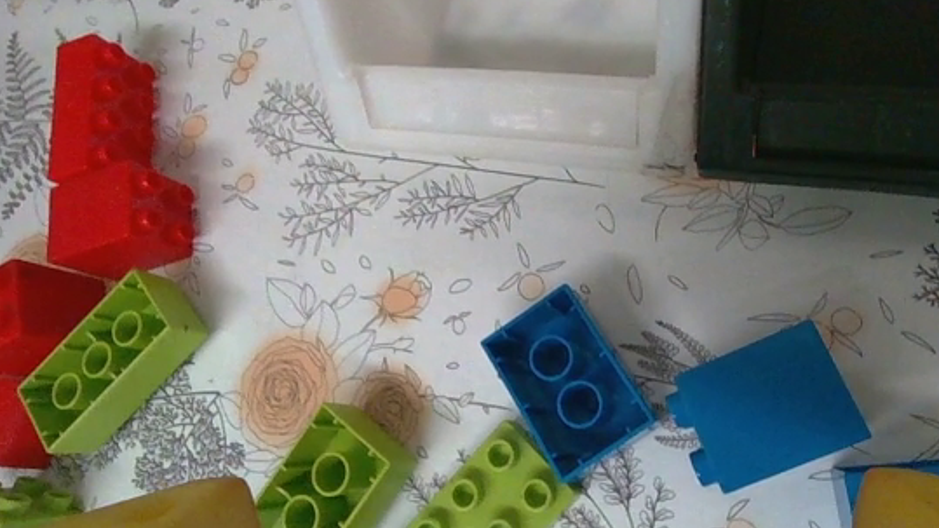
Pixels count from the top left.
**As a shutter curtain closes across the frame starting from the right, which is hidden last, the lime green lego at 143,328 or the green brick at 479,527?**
the lime green lego

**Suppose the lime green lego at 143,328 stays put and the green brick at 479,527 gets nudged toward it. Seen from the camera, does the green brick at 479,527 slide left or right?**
left

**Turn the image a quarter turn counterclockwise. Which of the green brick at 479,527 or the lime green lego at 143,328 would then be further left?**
the lime green lego

